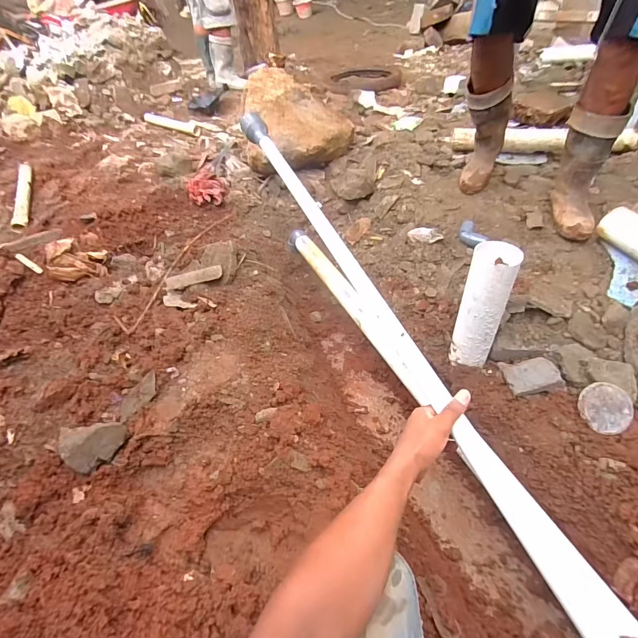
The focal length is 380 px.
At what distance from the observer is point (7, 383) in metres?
1.013

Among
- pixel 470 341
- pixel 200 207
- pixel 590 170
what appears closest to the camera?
pixel 470 341

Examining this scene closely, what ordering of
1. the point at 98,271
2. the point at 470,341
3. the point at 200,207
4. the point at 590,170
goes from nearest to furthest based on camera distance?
the point at 470,341 → the point at 590,170 → the point at 98,271 → the point at 200,207

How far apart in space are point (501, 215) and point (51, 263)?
1375 millimetres

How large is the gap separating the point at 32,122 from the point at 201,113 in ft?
3.044

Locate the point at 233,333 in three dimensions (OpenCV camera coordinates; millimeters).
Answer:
(-216, 36, 958)

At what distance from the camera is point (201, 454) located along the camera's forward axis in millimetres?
814

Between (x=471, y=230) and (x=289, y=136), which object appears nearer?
(x=471, y=230)

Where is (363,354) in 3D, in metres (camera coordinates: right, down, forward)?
(0.142, 0.115, 1.217)

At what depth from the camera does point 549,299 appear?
3.046 ft

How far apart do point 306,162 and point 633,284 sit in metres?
1.252

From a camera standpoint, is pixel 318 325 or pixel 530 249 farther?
pixel 318 325

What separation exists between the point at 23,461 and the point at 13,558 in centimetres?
20.7

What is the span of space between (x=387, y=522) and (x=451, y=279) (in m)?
0.759

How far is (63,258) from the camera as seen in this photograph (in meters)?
1.155

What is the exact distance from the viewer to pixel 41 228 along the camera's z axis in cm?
149.8

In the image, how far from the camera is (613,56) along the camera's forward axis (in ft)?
2.791

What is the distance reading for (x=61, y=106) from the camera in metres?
2.235

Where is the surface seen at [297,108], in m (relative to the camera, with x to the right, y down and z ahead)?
(-0.089, -0.875, 1.580)

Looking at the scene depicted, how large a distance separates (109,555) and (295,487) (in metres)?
0.344

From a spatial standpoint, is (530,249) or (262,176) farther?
(262,176)

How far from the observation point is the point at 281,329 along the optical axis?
1032mm

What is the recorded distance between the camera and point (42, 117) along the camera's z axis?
2.165 metres
